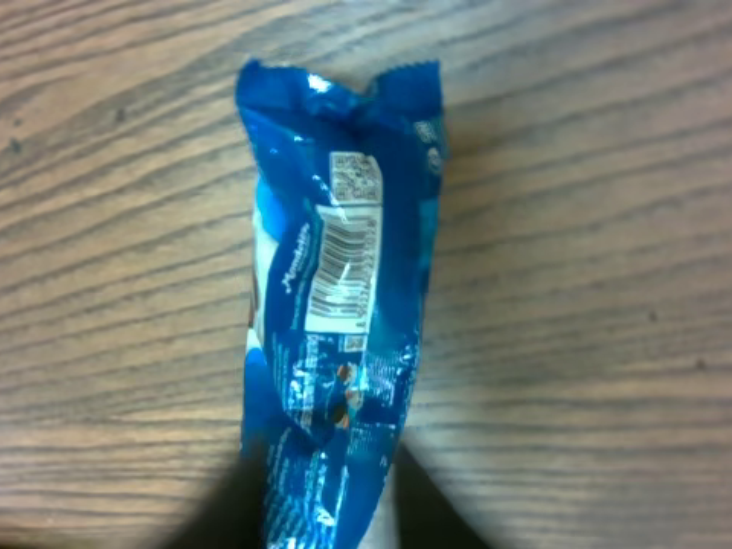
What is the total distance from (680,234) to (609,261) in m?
0.020

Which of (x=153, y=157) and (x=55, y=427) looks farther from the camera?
(x=55, y=427)

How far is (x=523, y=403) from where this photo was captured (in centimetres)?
16.6

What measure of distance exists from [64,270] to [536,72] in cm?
16.4

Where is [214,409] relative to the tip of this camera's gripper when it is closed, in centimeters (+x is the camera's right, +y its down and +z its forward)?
(-4.8, 1.5, 8.3)

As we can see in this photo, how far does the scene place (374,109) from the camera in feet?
0.446

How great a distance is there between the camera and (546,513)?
179 millimetres

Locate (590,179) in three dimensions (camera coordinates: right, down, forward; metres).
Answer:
(0.063, -0.027, 0.143)

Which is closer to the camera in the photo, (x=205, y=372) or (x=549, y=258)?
(x=549, y=258)

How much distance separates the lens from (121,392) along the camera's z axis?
179 mm

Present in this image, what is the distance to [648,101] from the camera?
0.136 meters

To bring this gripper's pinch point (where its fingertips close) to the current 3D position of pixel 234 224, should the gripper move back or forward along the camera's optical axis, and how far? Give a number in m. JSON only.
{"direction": "forward", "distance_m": 0.061}

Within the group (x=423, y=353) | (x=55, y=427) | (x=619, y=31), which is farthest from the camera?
(x=55, y=427)

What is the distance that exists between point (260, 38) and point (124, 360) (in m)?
0.121

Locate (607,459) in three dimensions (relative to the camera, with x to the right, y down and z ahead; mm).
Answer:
(80, 61, 170)

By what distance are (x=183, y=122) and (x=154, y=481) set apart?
13.9cm

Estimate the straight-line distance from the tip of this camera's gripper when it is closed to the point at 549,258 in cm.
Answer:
9.3

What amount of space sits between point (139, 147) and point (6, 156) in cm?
4.9

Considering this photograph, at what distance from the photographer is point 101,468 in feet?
0.629

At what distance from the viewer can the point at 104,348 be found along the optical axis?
17.4cm

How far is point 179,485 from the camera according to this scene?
19.0cm

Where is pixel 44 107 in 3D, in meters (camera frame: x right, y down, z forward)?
(-0.103, -0.054, 0.149)

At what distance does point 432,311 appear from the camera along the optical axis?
159 mm

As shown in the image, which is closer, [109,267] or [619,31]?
[619,31]

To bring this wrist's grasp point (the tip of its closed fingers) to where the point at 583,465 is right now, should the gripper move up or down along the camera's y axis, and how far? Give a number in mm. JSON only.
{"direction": "down", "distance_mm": 30}

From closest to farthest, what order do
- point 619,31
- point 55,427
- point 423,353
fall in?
1. point 619,31
2. point 423,353
3. point 55,427

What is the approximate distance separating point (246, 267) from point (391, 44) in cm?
8.0
